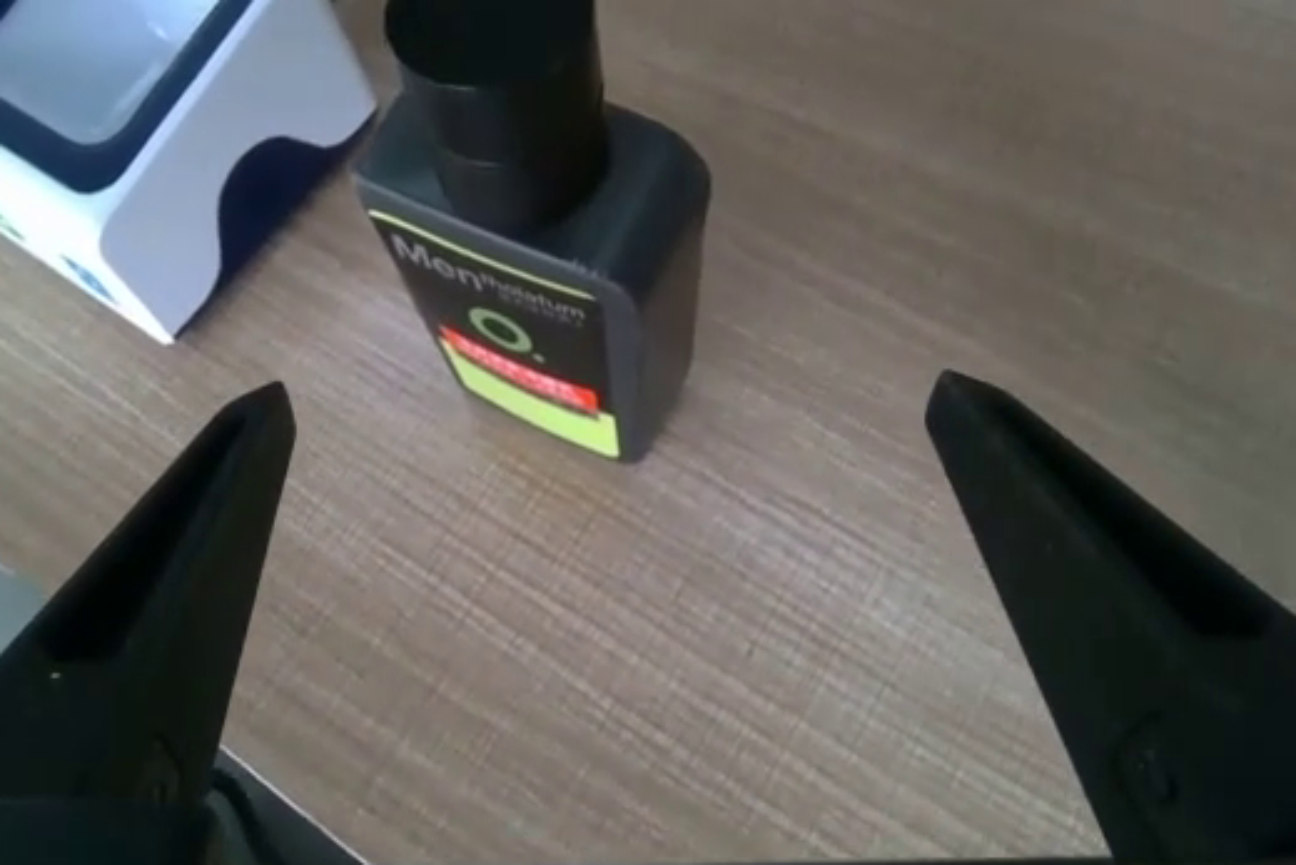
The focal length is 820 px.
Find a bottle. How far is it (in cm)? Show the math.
Position in the image: (534, 250)
Opposite edges: (362, 200), (699, 242)
Span in the image = √((699 − 362)² + (242 − 200)²) = 340 px
Real span ≈ 6.2 cm
Distance = focal length × real span / span in the image = 820 × 6.2 / 340 = 15.0 cm
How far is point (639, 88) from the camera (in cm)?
27.3
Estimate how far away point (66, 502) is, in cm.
24.9
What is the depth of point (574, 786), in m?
0.203
